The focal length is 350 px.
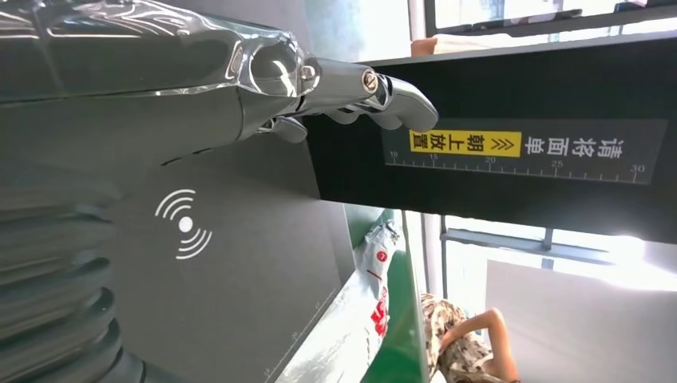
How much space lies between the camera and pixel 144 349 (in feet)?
0.721

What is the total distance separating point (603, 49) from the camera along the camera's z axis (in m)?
0.199

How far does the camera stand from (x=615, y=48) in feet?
0.644

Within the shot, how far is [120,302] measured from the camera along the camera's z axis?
0.206m

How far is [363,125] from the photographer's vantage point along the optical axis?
30.3 centimetres

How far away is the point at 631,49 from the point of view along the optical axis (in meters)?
0.193
